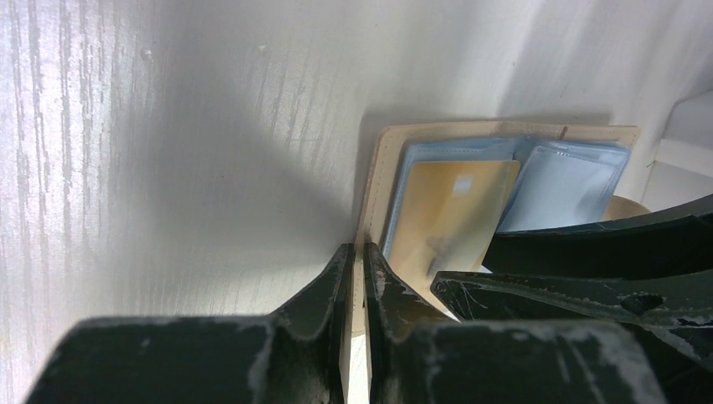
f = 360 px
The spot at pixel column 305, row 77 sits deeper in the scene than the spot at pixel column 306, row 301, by 2.7 cm.
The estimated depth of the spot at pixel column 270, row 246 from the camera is 13.2 cm.
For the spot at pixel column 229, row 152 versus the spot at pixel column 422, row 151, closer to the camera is the spot at pixel column 229, row 152.
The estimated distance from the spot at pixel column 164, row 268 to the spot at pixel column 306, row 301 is 6.1 cm.
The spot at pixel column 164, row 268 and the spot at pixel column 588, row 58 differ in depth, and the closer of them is the spot at pixel column 164, row 268.
